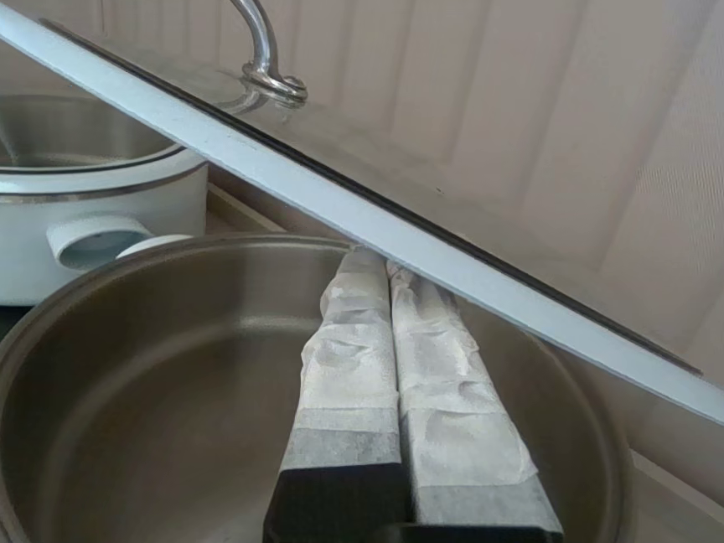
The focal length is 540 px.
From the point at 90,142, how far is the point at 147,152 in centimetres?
10.0

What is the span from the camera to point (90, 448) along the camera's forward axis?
304 millimetres

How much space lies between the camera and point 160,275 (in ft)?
1.218

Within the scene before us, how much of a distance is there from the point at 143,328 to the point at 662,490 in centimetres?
37.2

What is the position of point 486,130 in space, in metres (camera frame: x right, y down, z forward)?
(0.101, -0.115, 0.442)

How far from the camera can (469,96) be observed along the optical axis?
1.467 feet

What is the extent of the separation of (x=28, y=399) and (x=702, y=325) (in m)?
0.405

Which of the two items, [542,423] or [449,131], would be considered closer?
[542,423]

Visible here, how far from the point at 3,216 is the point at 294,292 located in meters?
0.239

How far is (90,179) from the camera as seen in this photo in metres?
0.435

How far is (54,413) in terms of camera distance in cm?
28.8

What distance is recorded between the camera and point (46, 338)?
0.283m

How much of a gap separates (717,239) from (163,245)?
366mm

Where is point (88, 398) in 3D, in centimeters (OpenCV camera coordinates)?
(-16.7, 7.7, 32.0)

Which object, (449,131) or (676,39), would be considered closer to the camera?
(676,39)

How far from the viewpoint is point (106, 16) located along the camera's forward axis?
0.884 metres

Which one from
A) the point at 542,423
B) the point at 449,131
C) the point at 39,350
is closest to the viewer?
the point at 39,350

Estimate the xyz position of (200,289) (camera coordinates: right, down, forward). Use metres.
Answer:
(-0.121, 0.013, 0.399)

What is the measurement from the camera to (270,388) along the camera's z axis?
0.394m

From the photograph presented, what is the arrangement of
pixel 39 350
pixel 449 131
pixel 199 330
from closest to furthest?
pixel 39 350
pixel 199 330
pixel 449 131

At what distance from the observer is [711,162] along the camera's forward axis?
1.111 feet

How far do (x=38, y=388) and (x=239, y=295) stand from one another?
169mm

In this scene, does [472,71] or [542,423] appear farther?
[472,71]
